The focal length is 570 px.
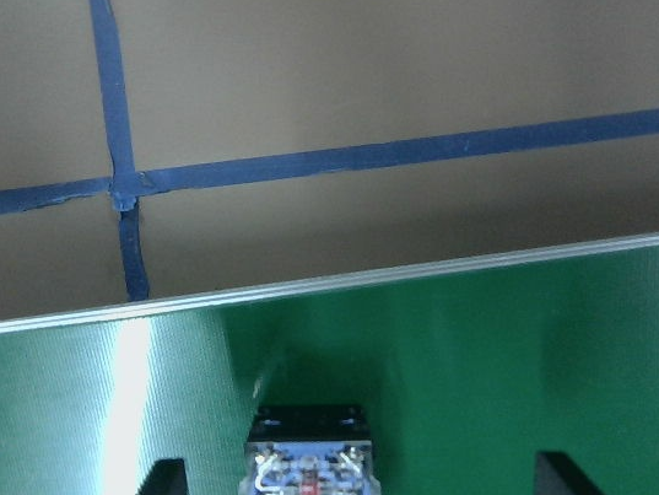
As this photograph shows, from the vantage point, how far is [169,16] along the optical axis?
0.236 meters

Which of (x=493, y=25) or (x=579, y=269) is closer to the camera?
(x=579, y=269)

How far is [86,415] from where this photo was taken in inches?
6.91

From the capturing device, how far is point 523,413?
178 mm

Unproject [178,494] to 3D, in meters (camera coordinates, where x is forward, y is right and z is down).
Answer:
(0.135, -0.036, 0.059)

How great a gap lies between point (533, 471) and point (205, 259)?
0.148 metres

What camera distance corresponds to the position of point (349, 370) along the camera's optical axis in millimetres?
177

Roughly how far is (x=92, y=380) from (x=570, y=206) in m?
0.198

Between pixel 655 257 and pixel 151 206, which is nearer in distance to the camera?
pixel 655 257

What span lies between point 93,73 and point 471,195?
0.166 m

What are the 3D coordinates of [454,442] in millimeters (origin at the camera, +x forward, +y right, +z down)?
(178, 39, 61)

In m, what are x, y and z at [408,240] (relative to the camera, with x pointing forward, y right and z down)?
(0.244, 0.033, -0.003)

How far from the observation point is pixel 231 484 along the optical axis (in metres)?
0.178

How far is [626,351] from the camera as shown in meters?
0.178

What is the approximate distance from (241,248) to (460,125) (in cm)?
10.6

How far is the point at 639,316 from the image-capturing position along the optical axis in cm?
17.7

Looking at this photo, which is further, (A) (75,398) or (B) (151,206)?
(B) (151,206)

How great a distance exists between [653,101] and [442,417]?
0.541 ft

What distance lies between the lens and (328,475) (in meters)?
0.161

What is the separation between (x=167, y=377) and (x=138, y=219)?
8.9 cm

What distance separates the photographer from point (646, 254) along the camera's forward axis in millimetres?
176
